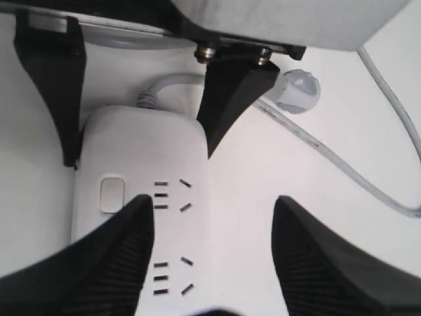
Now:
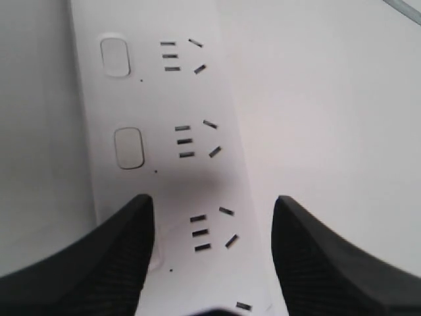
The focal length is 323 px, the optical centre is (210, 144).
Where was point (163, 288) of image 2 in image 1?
out of view
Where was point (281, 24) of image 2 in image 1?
[269, 202]
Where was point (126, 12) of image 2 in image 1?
hidden
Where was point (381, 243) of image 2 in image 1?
out of view
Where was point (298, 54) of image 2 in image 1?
hidden
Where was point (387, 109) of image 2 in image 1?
hidden
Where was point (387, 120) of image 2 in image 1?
hidden
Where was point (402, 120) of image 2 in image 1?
hidden
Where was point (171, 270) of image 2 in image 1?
out of view
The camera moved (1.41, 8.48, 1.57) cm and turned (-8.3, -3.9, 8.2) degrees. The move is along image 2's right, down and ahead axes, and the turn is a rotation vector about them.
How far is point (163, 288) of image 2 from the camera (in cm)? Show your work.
Same point in image 1: out of view, so can't triangulate
Estimated depth ≈ 13.9 cm
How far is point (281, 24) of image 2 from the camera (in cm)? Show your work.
Same point in image 1: (269, 202)
Lens distortion: small
Without the rotation = (269, 202) rotated by (8.3, 3.9, -8.2) degrees = (295, 145)
Parallax in y = 145 - 24 = 121 px
Pixels from centre = 145 - 144 = 1 px
Depth = (focal length · move down - pixels from centre · move ahead) / parallax = (323 · 8.48 - 1 · 1.57) / 121 = (2739.04 - 1.57) / 121 = 2737.47 / 121 = 22.6 cm
